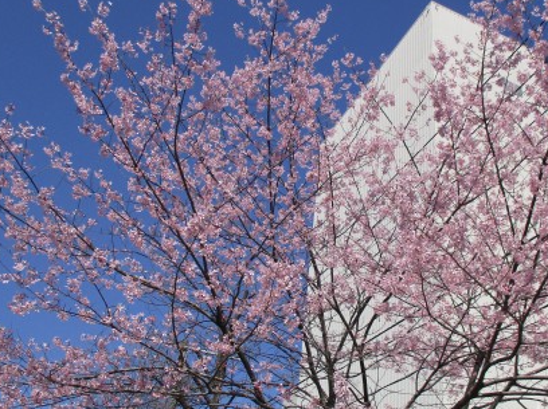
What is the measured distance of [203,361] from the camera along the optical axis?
17.3 feet

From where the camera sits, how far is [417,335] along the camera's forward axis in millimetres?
6161

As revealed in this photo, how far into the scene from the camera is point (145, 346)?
522cm

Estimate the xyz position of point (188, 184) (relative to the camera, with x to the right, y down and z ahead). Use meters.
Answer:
(-0.81, -0.19, 6.07)

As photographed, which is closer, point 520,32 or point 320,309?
point 520,32

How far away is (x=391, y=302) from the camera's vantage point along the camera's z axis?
6.19 m

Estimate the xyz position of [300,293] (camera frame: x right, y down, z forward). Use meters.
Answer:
(0.25, 0.85, 5.95)

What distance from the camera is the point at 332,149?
6.92m

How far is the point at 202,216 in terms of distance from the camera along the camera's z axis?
209 inches

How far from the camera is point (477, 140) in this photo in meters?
6.16

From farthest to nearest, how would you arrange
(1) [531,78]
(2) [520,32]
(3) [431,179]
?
1. (3) [431,179]
2. (1) [531,78]
3. (2) [520,32]

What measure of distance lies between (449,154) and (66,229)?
360 centimetres

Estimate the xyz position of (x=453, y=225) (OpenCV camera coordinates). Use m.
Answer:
(1.50, 0.18, 5.17)

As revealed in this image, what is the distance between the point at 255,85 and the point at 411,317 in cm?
288

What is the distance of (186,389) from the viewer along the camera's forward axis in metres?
5.74

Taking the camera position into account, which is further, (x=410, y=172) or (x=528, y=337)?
(x=410, y=172)

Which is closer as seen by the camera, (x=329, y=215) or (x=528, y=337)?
(x=528, y=337)

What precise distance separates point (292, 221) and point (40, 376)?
8.81 feet

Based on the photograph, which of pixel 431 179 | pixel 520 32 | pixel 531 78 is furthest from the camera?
pixel 431 179

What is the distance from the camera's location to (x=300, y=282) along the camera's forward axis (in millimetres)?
5914

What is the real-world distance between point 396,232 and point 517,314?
2.10 metres

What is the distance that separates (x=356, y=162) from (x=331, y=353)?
219 cm

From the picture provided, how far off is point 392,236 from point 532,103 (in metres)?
2.02
